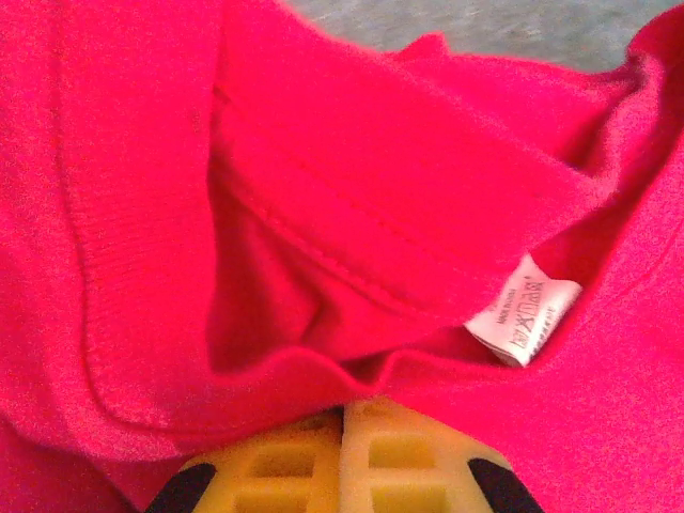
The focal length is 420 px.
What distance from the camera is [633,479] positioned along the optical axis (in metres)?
0.128

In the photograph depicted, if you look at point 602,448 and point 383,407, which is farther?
point 602,448

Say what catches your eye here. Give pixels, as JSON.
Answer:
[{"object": "small white neck label", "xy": [524, 321]}]

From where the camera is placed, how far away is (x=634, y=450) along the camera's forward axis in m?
0.128

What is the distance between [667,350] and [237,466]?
134 mm

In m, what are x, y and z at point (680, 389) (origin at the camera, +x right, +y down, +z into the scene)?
(0.107, 0.041, 0.130)

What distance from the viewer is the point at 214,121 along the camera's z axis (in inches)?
3.15

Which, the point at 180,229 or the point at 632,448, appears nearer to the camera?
the point at 180,229

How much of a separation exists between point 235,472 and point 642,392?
128 mm

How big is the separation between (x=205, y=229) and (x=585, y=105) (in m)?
0.111

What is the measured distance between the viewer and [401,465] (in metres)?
0.071

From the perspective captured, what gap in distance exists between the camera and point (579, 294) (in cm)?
11.5

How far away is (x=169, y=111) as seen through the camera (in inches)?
2.90

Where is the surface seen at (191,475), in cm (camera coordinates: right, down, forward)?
(-2.1, 3.2, 6.1)

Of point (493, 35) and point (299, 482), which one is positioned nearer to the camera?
point (299, 482)

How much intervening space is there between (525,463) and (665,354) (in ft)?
0.188

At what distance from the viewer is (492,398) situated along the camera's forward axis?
113 millimetres

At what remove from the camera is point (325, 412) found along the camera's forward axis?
0.081m
